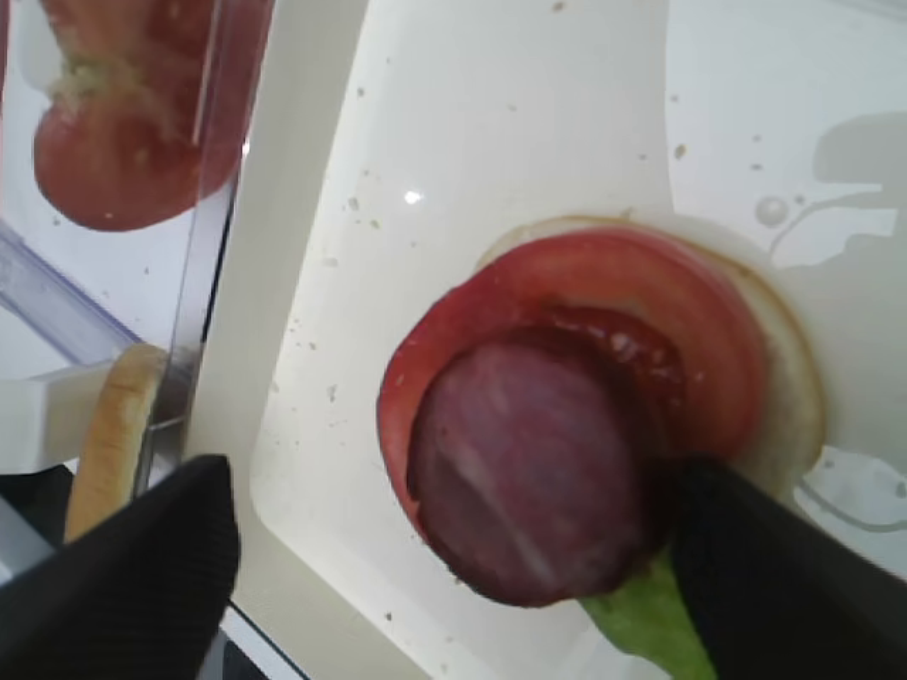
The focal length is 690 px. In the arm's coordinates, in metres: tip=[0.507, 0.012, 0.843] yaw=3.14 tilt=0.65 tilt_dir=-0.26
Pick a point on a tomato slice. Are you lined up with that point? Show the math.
Tomato slice: at (136, 140)
Spot straight below the gripper: (493, 485)
Gap right in the picture ≈ -0.123 m
Gap up in the picture ≈ 0.063 m
Picture right, in the arm's axes = (cos(yaw), sin(yaw)) = (cos(3.14), sin(3.14)) = (-1.000, 0.002)
Picture up, in the arm's axes = (-sin(yaw), cos(yaw)) = (-0.002, -1.000)
Move = gap right × picture right + gap up × picture up = -0.123 × (-1.000, 0.002) + 0.063 × (-0.002, -1.000) = (0.123, -0.063) m
Target = tip + move = (0.507, 0.012) + (0.123, -0.063) = (0.630, -0.051) m
Length of the move = √(0.123² + (-0.063)²) = 0.138 m
Lined up (within 0.02 m)? 0.138 ≥ 0.02, so no
